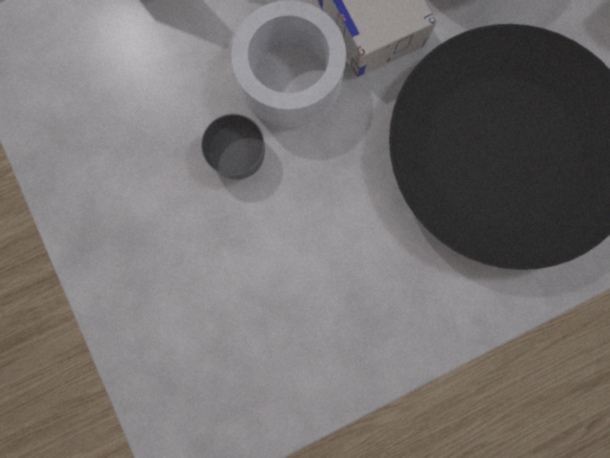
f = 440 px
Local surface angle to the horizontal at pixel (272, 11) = 0 degrees
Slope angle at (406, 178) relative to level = 34 degrees
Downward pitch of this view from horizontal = 83 degrees
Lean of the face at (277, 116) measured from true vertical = 0 degrees
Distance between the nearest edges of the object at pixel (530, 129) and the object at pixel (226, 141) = 118mm
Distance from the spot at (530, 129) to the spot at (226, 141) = 306mm
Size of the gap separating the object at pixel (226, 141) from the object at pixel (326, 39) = 13mm
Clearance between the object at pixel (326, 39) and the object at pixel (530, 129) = 56mm
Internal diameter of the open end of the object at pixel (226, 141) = 58mm
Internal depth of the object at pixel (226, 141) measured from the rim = 23mm
